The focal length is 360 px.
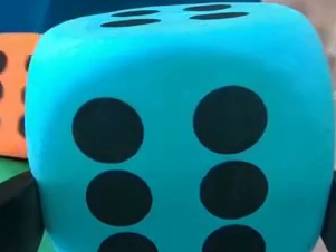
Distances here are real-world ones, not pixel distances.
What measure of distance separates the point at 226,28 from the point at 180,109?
0.021 metres

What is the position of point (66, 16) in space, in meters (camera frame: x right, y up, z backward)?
(-0.088, 0.095, -0.305)

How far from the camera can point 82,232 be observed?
3.77 inches

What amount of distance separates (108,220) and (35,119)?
0.032 m

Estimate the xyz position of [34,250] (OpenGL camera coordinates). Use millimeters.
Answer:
(-35, -33, -93)

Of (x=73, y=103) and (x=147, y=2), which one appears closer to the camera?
(x=73, y=103)

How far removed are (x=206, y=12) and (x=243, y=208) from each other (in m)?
0.055

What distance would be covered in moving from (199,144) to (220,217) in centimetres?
2.1

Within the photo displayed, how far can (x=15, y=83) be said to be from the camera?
22.0 centimetres

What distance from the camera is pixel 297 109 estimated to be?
0.280ft

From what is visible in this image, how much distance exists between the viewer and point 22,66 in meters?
0.219

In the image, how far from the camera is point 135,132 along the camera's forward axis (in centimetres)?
8.6

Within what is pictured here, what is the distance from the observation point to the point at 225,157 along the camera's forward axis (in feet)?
0.290

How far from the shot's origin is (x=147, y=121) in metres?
0.085

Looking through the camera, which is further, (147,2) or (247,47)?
(147,2)

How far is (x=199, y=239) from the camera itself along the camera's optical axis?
9.7cm

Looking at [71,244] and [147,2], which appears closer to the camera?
[71,244]
